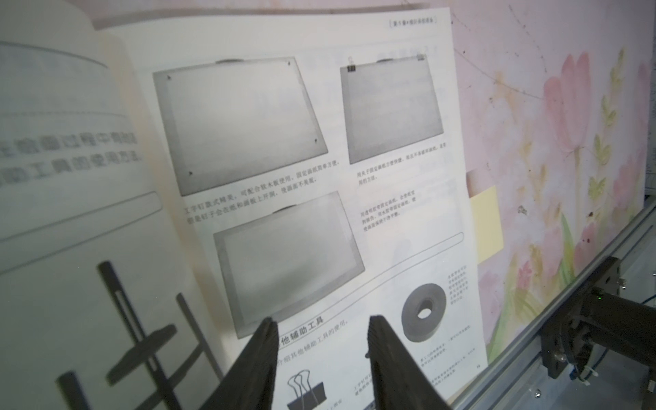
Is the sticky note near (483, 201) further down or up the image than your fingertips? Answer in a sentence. In the image, the sticky note near (483, 201) appears further up.
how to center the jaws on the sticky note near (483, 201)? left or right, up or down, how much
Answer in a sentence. The horizontal and vertical correction to target the sticky note is 0.134 metres to the right and 0.001 metres up.
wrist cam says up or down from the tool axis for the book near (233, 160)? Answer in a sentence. Seen from the hand camera, aiming at the book near (233, 160) calls for a shift up.
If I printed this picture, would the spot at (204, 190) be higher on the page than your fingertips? Yes.
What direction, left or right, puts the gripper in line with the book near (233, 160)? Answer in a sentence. The side of the gripper that the book near (233, 160) is on is the left.
